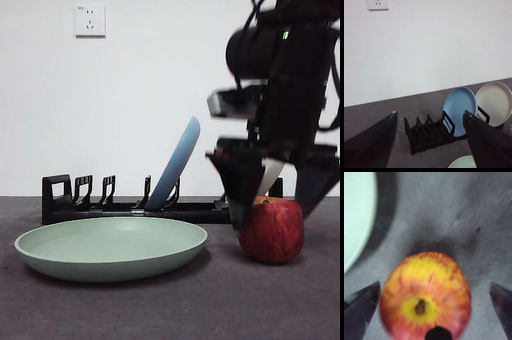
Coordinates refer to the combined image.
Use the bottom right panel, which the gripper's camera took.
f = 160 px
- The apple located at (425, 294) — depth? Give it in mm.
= 103
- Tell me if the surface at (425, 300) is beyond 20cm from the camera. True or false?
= false
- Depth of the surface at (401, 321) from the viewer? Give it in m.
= 0.106
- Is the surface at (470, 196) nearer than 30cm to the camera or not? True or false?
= true
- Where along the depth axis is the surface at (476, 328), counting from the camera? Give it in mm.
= 174
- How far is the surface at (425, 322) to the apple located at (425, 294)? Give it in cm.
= 2.0
